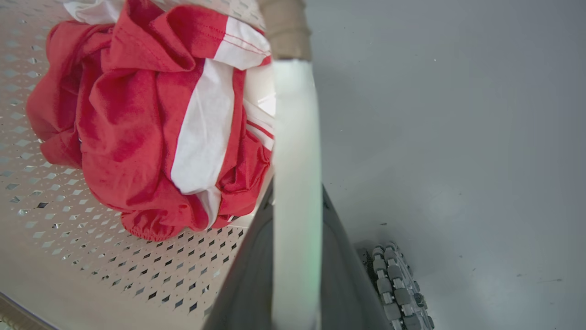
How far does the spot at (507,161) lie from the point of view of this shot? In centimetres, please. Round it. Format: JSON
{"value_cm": 39}

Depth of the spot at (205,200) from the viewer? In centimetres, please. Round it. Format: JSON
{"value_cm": 25}

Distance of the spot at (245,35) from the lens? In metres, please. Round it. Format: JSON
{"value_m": 0.20}

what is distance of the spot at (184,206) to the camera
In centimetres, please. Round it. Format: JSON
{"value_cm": 24}

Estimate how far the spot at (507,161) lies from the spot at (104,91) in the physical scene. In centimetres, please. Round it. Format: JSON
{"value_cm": 58}

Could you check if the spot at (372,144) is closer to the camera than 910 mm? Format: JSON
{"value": true}

